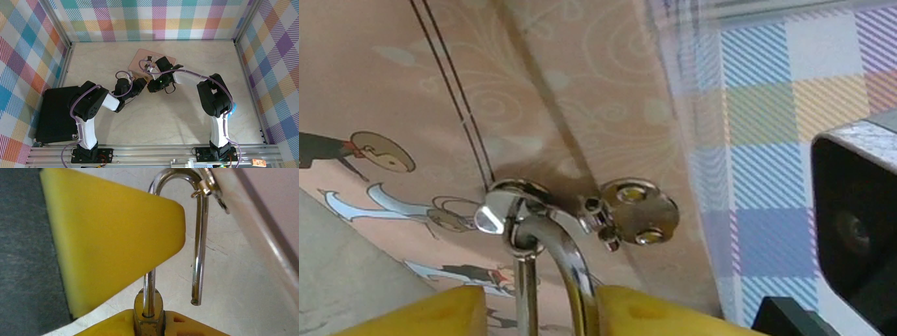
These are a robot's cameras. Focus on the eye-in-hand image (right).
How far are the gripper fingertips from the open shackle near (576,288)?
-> 0.013 m
